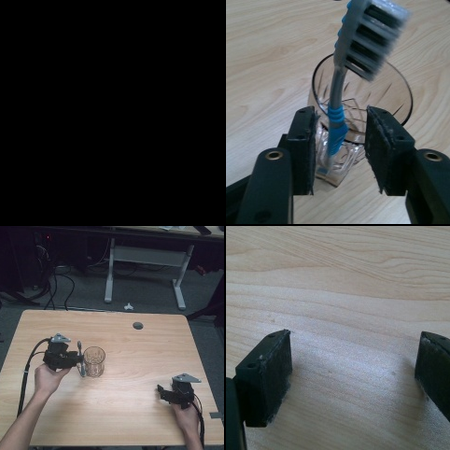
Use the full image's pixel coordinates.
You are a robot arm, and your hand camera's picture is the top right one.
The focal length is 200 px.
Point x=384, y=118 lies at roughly 95 mm from the camera.
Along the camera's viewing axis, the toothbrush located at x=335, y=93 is 82 mm out.
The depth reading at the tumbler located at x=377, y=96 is 198 mm.
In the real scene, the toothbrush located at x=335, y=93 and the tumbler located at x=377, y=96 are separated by 123 mm, point to point.
